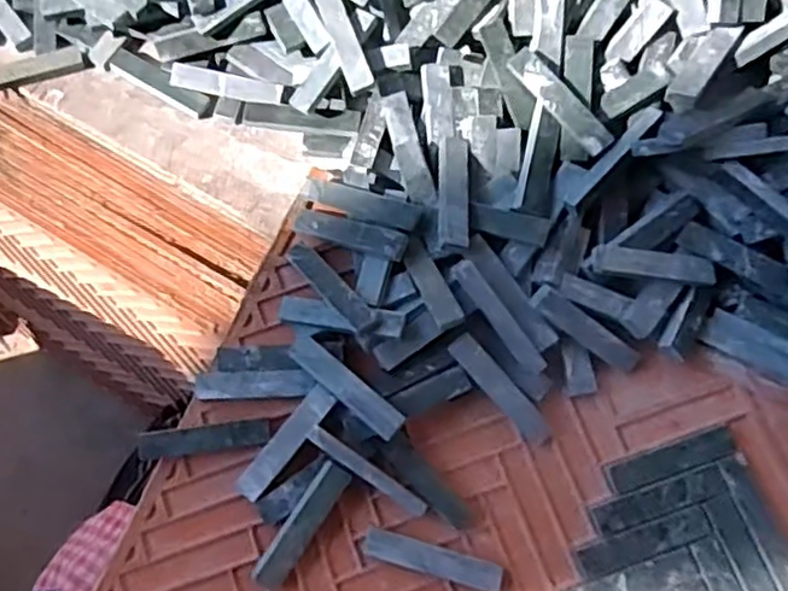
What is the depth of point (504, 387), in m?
0.364
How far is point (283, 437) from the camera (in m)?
0.362
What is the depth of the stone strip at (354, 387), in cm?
36.1
